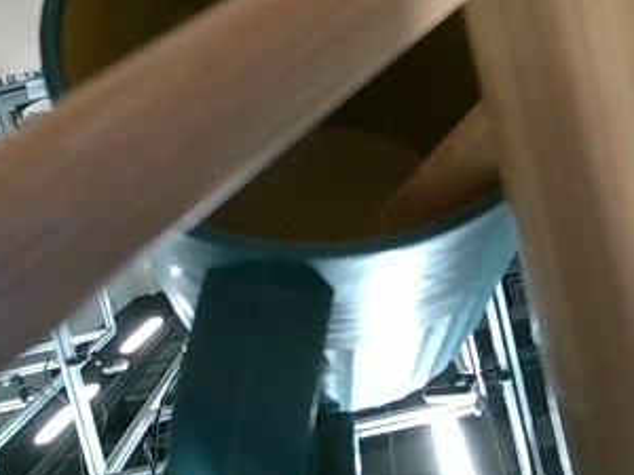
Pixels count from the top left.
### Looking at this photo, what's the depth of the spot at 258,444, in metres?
Close to 0.101 m.

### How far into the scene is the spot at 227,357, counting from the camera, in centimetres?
Roughly 10.3 cm.

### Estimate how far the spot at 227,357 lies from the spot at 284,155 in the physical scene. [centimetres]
Somewhere around 9.2 cm.

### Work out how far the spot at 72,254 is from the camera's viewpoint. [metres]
It's roughly 0.046 m from the lens.

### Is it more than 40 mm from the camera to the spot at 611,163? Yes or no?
Yes

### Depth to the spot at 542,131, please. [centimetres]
Roughly 7.8 cm from the viewpoint.

